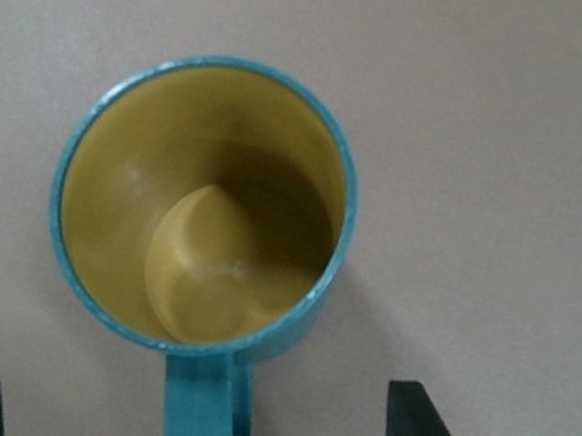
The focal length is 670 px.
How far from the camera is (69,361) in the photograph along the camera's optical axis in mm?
258

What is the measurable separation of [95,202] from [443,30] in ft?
0.585

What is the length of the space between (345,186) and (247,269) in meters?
0.100

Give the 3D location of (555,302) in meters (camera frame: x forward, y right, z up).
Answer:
(0.263, 0.099, -0.031)

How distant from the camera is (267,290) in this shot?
26.5 cm

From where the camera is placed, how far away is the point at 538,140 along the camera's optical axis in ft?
0.929

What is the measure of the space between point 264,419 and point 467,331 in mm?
83

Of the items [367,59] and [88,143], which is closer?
[88,143]

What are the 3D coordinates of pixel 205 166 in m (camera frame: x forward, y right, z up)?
(0.255, -0.033, 0.020)

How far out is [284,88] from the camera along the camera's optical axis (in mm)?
186

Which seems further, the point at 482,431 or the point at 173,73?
the point at 482,431

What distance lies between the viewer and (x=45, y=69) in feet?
0.972

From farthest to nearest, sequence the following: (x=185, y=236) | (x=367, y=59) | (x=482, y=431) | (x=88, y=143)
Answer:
1. (x=367, y=59)
2. (x=185, y=236)
3. (x=482, y=431)
4. (x=88, y=143)

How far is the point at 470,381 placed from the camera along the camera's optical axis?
0.837 feet

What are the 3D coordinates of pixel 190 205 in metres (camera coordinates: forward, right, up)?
(0.273, -0.042, 0.005)

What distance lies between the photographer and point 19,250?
0.271 meters

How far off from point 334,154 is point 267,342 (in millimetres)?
54

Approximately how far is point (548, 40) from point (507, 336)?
132 millimetres

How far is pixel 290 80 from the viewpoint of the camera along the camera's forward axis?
7.26 inches

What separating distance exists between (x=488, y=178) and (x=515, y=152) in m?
0.017

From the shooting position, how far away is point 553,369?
0.256 m

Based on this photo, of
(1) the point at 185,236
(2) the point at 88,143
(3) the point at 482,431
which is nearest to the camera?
(2) the point at 88,143
